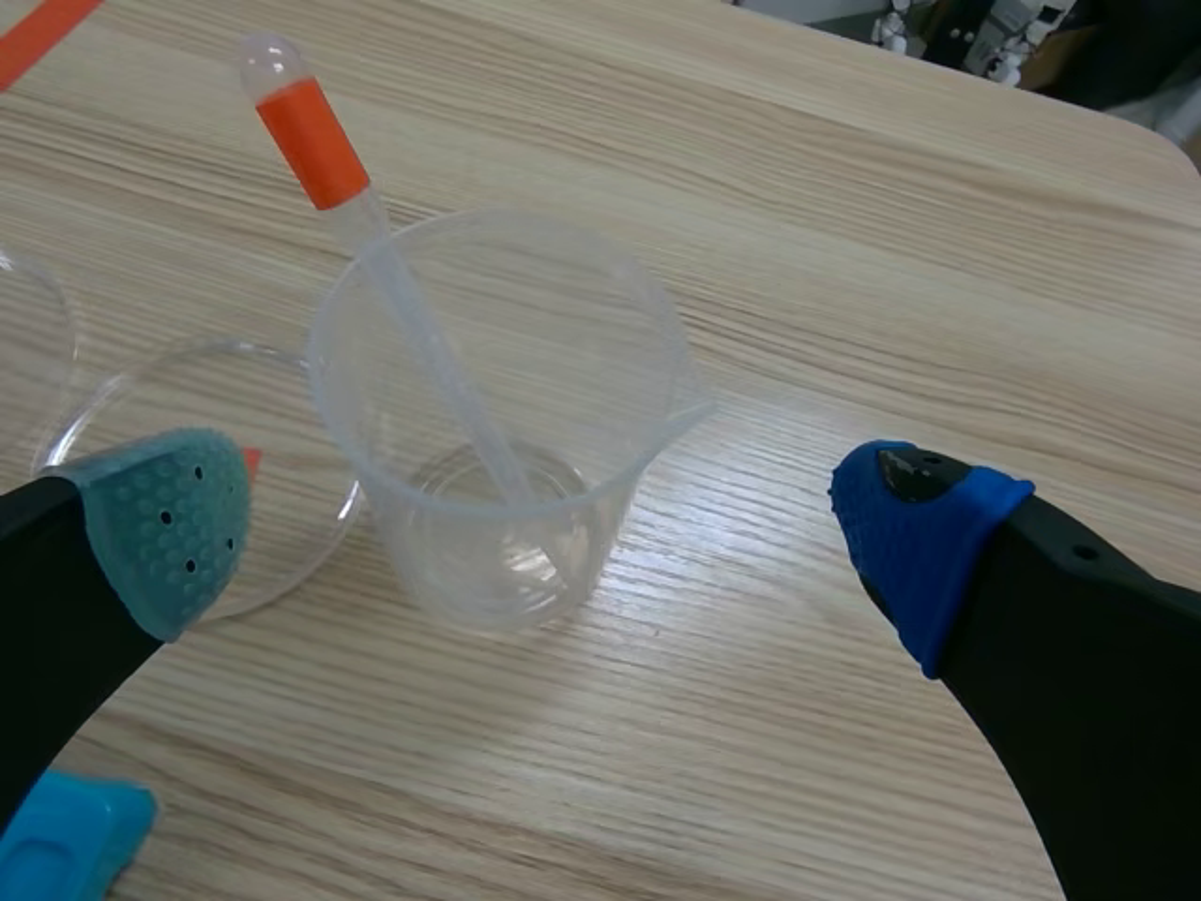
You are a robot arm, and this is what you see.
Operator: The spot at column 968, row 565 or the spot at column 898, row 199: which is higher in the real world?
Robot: spot at column 968, row 565
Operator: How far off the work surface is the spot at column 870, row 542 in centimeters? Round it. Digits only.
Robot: 12
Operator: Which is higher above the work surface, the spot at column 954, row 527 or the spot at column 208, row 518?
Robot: spot at column 954, row 527
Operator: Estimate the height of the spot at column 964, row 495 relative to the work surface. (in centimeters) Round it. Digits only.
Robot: 14
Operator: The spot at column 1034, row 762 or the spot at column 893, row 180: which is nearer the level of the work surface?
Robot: spot at column 893, row 180
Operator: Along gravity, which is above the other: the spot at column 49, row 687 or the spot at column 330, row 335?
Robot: spot at column 49, row 687
